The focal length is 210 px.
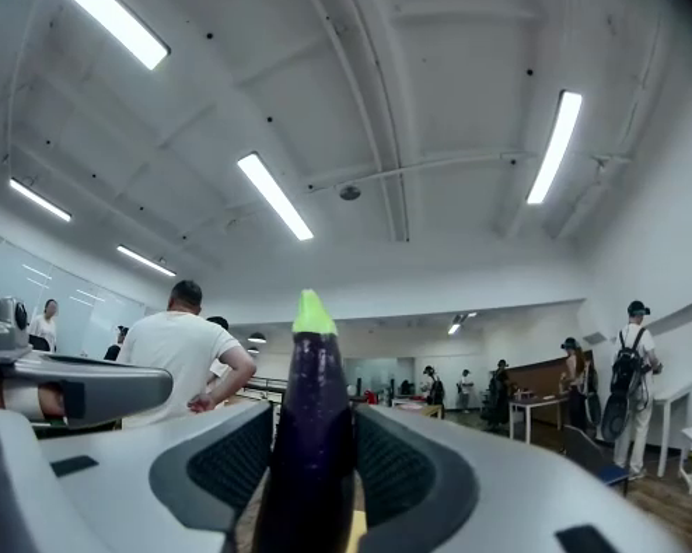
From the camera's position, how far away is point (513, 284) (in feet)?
9.430

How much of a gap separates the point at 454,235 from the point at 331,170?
227.5 centimetres

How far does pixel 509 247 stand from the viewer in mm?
3135

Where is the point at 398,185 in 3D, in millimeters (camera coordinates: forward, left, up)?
(2713, -700, 1193)

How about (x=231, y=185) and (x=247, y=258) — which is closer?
(x=231, y=185)

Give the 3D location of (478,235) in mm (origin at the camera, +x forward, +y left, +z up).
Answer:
(3361, -2230, 709)

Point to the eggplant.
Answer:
[310, 459]

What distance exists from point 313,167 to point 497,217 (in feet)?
9.747

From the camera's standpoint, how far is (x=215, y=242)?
406.5 cm

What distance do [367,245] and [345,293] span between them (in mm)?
975

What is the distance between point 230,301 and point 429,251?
4.170 meters

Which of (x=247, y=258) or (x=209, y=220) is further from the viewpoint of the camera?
(x=247, y=258)

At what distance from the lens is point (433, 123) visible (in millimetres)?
2061

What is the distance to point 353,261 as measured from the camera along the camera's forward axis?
3823 millimetres

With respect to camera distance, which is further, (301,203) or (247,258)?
(247,258)

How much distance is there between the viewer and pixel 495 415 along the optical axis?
3790mm

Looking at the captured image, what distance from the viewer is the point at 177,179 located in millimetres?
2563

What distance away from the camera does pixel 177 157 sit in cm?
223.4
